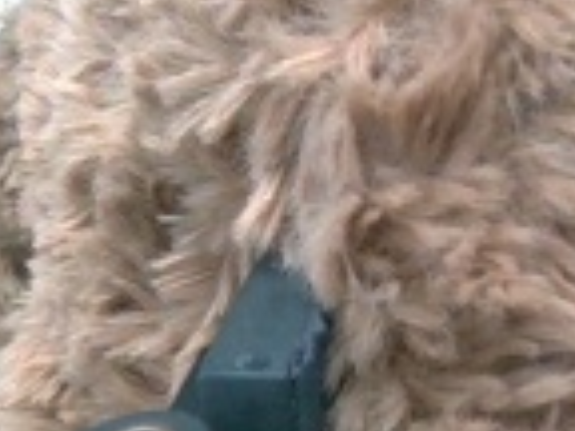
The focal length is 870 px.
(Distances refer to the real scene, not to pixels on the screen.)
| distance between the spot at (x=129, y=417) and the spot at (x=401, y=1) | 5 centimetres |
| distance between the spot at (x=241, y=77) and the spot at (x=421, y=77) | 2 centimetres |
| distance between the spot at (x=105, y=253) and the bear at (x=493, y=65) | 5 centimetres |
| camera range to the bear at (x=493, y=65) | 8 centimetres |
| the spot at (x=129, y=417) observed depth | 8 centimetres |
